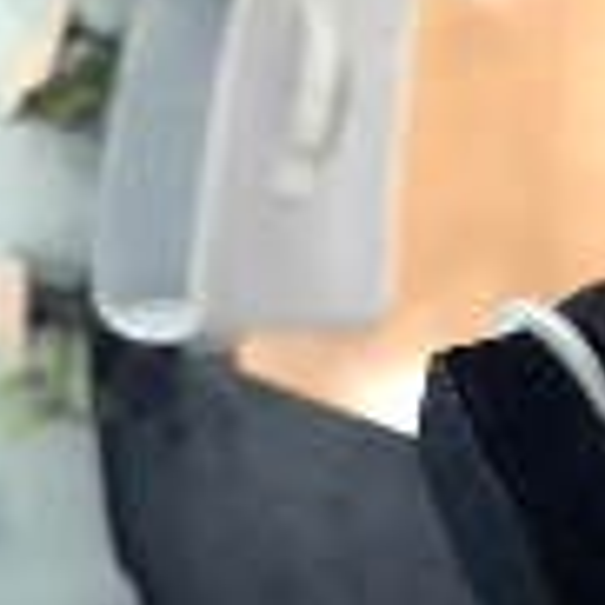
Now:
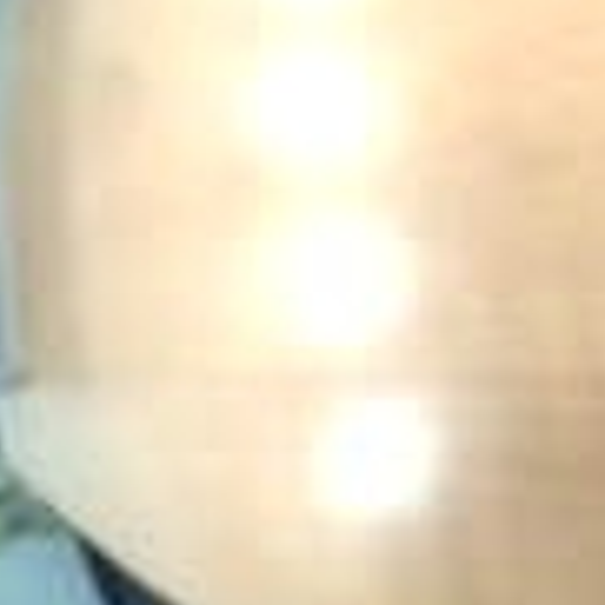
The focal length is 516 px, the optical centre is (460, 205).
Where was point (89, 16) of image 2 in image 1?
[561, 109]
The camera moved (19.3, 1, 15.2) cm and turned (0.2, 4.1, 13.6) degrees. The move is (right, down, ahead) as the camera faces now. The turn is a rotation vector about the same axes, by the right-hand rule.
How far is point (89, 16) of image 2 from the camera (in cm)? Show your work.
Match in image 1: (561, 109)
Lens distortion: too large to triangulate
Depth ≈ 19.1 cm
